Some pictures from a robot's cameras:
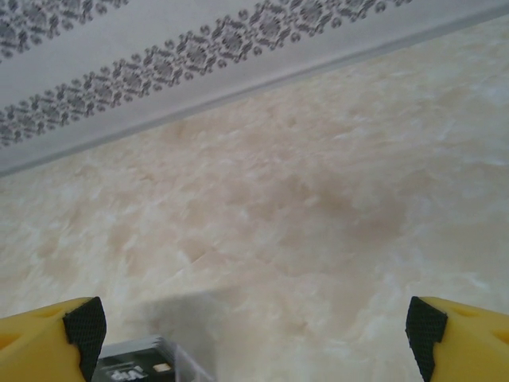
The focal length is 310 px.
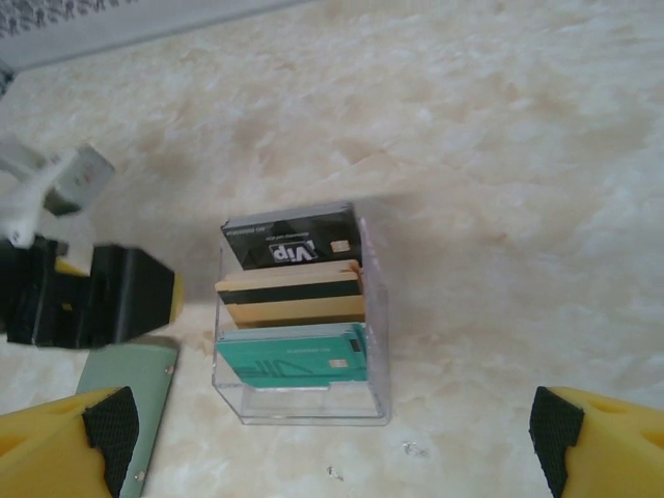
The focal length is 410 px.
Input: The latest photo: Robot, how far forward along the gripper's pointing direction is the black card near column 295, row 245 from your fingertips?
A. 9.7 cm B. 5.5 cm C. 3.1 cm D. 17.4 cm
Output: D
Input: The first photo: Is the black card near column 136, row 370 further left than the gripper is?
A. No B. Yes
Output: B
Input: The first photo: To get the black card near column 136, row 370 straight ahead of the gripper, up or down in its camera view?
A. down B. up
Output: A
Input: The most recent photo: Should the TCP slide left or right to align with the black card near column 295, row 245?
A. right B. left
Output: B
